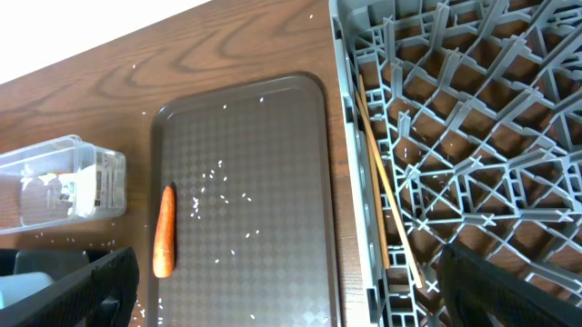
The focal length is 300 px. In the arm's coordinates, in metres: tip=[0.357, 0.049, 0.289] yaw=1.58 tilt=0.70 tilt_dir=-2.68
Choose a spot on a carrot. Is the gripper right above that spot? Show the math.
Carrot: pixel (166, 228)
Where the gripper would land: (361, 236)
Gap right in the image: about -0.302 m
Gap up in the image: about -0.001 m
Image right, in the arm's axes = (cos(yaw), sin(yaw)) = (cos(1.58), sin(1.58)) = (-0.009, 1.000)
Image up, in the arm's axes = (-sin(yaw), cos(yaw)) = (-1.000, -0.009)
Move = gap right * image right + gap up * image up = -0.302 * (-0.009, 1.000) + (-0.001) * (-1.000, -0.009) = (0.004, -0.302) m
Target = tip + move = (0.357, 0.049) + (0.004, -0.302) = (0.361, -0.253) m
Distance to move = sqrt(0.004^2 + (-0.302)^2) = 0.302 m
Lined up (within 0.02 m)? 0.302 >= 0.02, so no
